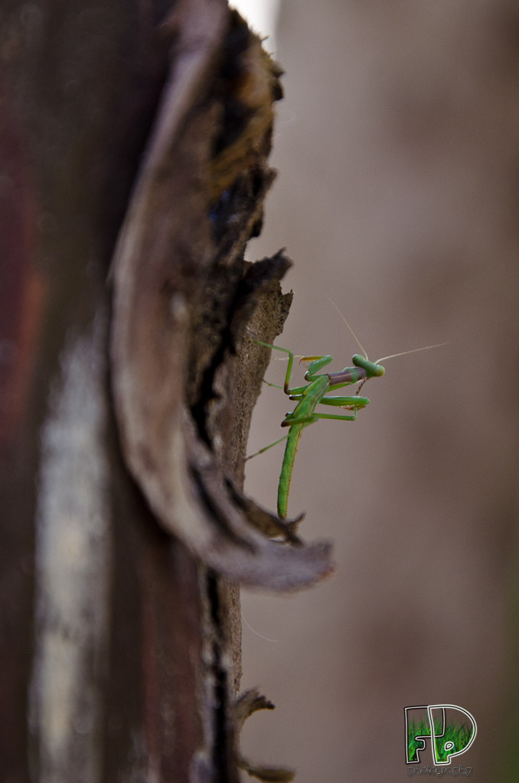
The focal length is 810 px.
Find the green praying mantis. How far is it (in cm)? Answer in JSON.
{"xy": [321, 397], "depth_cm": 20.6}
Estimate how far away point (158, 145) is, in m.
0.102
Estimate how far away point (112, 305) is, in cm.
10.3
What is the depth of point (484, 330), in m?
0.300
